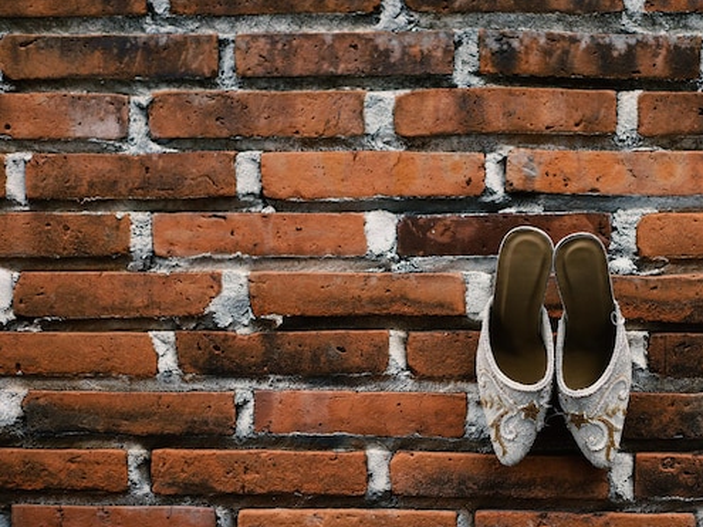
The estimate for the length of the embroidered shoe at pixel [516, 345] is 9.6 inches.
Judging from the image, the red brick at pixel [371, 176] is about 9.0 inches long.
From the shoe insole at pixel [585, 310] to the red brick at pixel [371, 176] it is 10.4 inches.
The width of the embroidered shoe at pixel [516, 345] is 3.0 inches.
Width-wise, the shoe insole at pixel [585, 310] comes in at 2.0 inches.
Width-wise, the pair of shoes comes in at 5.9 inches.
